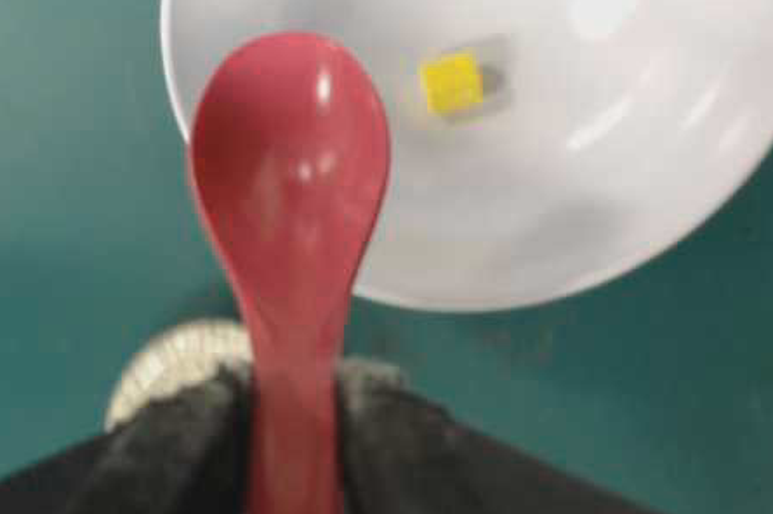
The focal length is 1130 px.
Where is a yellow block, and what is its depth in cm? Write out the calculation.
Position in the image: (449, 80)
Edges: (425, 89), (480, 75)
Apparent span = √((480 - 425)² + (89 - 75)²) = 57 px
Real span ≈ 1.6 cm
Distance = focal length · real span / apparent span = 1130 · 1.6 / 57 = 31.7 cm
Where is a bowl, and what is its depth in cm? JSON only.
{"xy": [641, 39], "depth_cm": 30.0}
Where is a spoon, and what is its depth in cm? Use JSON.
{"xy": [275, 219], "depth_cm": 17.1}
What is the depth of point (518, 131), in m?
0.310
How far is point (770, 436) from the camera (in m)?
0.286
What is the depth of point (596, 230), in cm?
27.3
